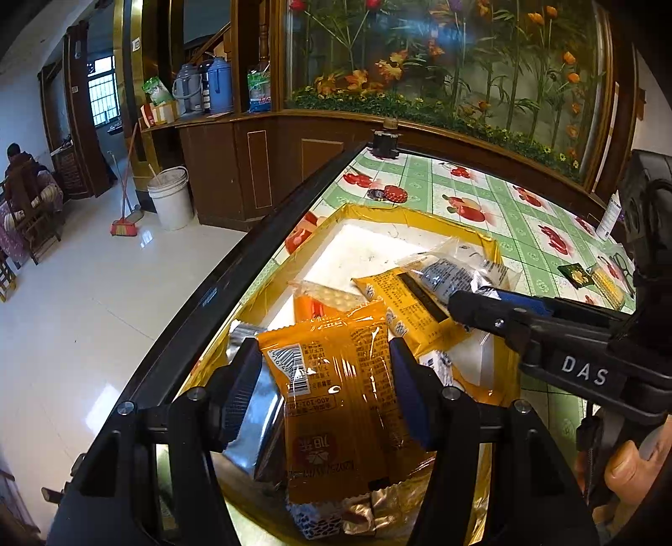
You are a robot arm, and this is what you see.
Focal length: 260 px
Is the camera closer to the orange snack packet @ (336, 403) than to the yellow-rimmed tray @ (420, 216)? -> Yes
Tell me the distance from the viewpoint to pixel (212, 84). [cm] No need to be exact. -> 107 centimeters
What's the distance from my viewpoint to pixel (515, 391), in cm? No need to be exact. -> 12 centimeters
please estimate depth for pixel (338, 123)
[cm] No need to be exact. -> 112 centimeters
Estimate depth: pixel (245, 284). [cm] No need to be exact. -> 23 centimeters
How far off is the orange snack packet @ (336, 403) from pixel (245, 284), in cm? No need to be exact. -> 16 centimeters
